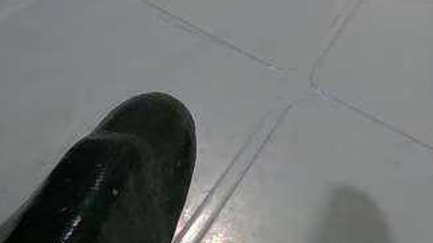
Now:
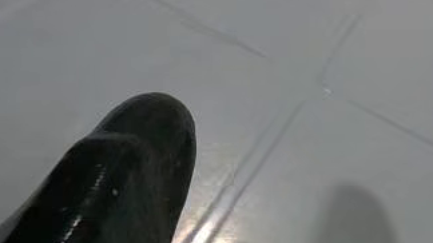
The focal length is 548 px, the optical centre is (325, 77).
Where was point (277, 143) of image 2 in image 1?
[267, 144]
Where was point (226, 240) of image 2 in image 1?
[215, 241]
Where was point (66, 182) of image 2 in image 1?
on the gripper
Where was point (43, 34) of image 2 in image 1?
[34, 38]
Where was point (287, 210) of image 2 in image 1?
[278, 210]
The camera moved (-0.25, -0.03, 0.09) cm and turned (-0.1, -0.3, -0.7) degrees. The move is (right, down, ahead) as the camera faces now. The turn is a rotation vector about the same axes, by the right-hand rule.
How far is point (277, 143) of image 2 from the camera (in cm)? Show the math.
In image 1: (267, 144)
Lens distortion: small
Without the rotation = (267, 144) rotated by (0.1, 0.3, 0.7) degrees = (269, 142)
Shift in x = 269 − 277 = -8 px, too small to triangulate
Depth ≈ 17.1 cm
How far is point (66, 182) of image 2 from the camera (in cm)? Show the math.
In image 1: it moves with the camera, so can't triangulate
Depth ≈ 6.7 cm
